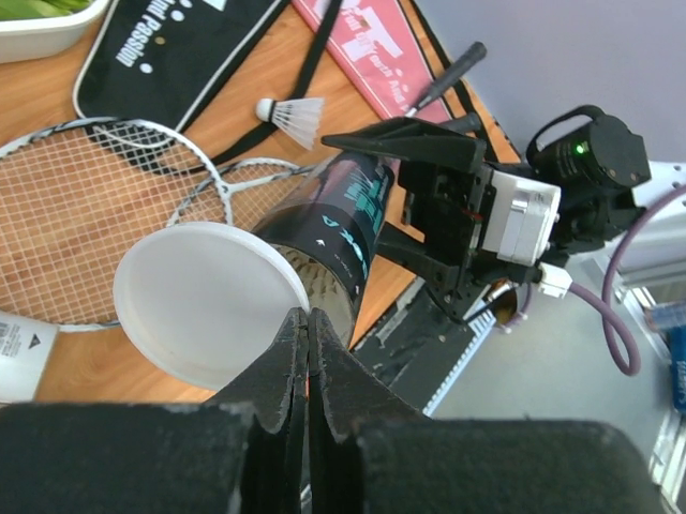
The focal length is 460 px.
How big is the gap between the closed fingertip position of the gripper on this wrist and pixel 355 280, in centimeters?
4.6

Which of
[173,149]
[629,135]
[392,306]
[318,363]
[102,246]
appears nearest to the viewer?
[318,363]

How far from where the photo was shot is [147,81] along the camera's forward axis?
1.543 ft

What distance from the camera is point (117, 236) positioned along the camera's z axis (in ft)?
1.421

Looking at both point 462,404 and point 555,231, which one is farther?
point 462,404

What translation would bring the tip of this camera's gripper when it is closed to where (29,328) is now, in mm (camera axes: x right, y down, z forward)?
(-224, 35, 182)

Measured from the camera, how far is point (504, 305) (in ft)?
2.296

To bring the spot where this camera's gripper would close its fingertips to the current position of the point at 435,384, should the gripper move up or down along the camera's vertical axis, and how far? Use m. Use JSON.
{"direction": "down", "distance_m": 0.141}

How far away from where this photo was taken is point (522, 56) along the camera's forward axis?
77.5 centimetres

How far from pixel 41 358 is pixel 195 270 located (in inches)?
10.65

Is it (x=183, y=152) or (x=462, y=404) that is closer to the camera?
(x=183, y=152)

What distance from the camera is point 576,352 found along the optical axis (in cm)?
75.6

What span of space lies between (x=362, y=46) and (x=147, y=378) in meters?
0.519

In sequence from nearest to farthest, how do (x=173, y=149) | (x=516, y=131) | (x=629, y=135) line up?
1. (x=629, y=135)
2. (x=173, y=149)
3. (x=516, y=131)

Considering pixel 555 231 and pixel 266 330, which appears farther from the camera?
pixel 555 231

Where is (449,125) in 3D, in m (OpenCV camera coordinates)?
(0.152, -0.189, 0.680)

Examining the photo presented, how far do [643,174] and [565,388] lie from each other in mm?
460

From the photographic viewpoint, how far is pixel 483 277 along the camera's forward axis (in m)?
0.367

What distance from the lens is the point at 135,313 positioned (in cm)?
14.0

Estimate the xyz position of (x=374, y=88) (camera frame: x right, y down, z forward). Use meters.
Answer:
(0.043, -0.234, 0.647)

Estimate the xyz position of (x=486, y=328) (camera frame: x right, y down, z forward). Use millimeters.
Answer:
(199, 100, 662)

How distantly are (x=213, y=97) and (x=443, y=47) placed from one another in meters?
0.444

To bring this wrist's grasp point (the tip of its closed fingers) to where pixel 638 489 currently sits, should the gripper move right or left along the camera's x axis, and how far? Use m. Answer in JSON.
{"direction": "right", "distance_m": 0.031}

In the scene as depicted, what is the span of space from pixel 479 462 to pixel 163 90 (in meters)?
0.523

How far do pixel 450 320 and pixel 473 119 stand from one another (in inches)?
11.85

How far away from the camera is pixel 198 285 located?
0.136 metres

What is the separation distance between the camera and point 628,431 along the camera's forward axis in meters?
0.777
